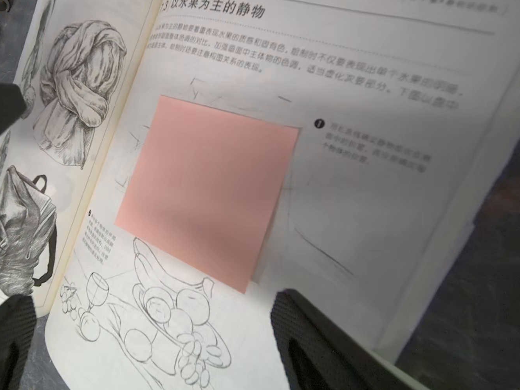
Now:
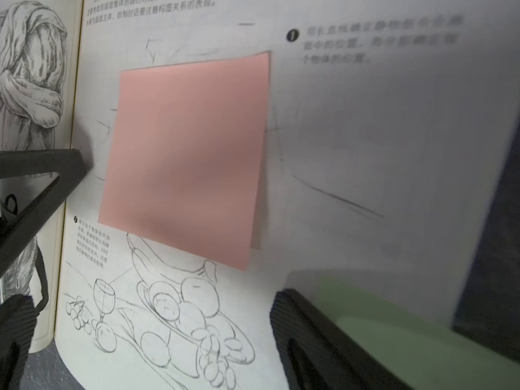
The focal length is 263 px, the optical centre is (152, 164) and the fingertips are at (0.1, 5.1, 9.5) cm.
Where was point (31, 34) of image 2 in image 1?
[96, 47]
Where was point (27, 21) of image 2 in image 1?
[96, 36]
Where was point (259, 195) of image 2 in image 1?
[266, 236]
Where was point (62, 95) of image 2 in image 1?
[109, 103]
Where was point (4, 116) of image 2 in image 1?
[53, 107]
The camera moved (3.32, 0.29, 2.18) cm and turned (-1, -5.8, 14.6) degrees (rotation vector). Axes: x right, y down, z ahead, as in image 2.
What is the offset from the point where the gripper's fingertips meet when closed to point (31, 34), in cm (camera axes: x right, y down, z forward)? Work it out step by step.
Match in image 1: (96, 47)
Lens distortion: small
Without the rotation = (96, 47) rotated by (1, 5.8, -14.6) degrees = (95, 58)
Disparity in x = 95 - 31 = 64 px
Pixels from centre = 95 - 152 = -57 px
Depth = (focal length * move right - pixels from centre * move ahead) / disparity = (263 * 3.32 - (-57) * 2.18) / 64 = (873.16 - (-124.26)) / 64 = 997.42 / 64 = 15.6 cm
Right of the camera: about -7.2 cm
Down from the camera: about -7.2 cm
Offset = (right, down, depth) - fingertips = (-7.2, -7.2, 15.6) - (0.1, 5.1, 9.5) = (-7.3, -12.3, 6.1) cm
Between the fingers? no
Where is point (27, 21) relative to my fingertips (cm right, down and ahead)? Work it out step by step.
Match in image 1: (96, 36)
Lens distortion: small
Without the rotation = (96, 36) rotated by (1, 5.8, -14.6) degrees = (92, 48)
Disparity in x = 92 - 27 = 65 px
Pixels from centre = 92 - 152 = -60 px
Depth = (focal length * move right - pixels from centre * move ahead) / disparity = (263 * 3.32 - (-60) * 2.18) / 65 = (873.16 - (-130.8)) / 65 = 1003.96 / 65 = 15.4 cm
Right of the camera: about -7.3 cm
Down from the camera: about -7.8 cm
Offset = (right, down, depth) - fingertips = (-7.3, -7.8, 15.4) - (0.1, 5.1, 9.5) = (-7.4, -12.9, 5.9) cm
Between the fingers? no
